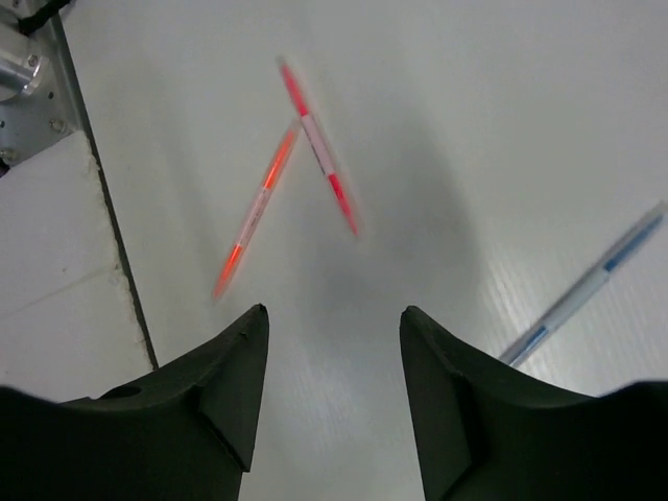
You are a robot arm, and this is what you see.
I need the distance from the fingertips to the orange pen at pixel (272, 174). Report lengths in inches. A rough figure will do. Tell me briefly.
Close to 7 inches.
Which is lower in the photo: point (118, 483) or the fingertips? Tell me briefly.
In the photo, point (118, 483) appears lower than the fingertips.
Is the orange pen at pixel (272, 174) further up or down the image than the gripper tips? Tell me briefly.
In the image, the orange pen at pixel (272, 174) appears further up.
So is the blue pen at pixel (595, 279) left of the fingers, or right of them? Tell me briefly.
Right.
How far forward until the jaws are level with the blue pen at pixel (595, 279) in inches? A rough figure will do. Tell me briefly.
About 3 inches along the axis.
